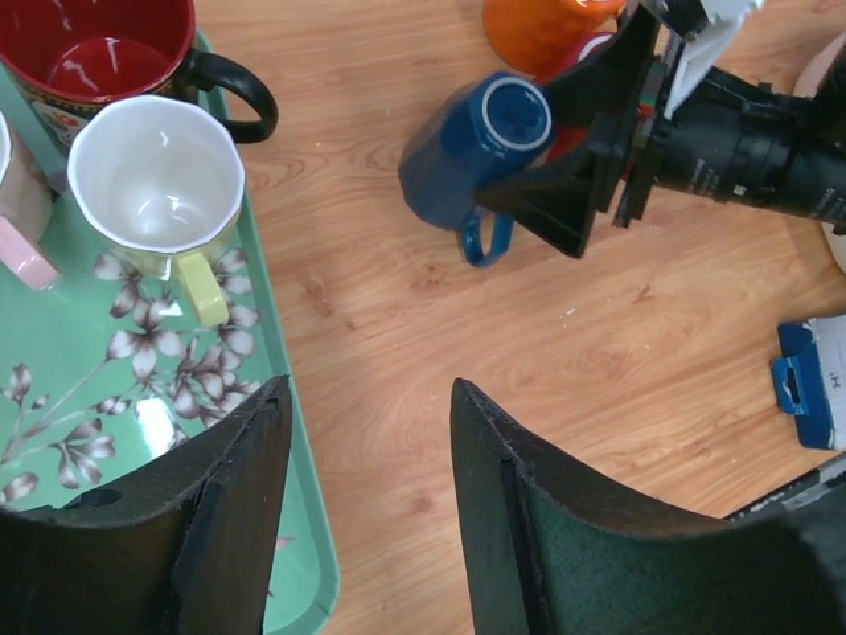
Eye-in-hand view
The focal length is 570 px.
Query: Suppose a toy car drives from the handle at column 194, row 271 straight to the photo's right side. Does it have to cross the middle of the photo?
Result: Yes.
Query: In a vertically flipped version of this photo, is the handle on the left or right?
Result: Left.
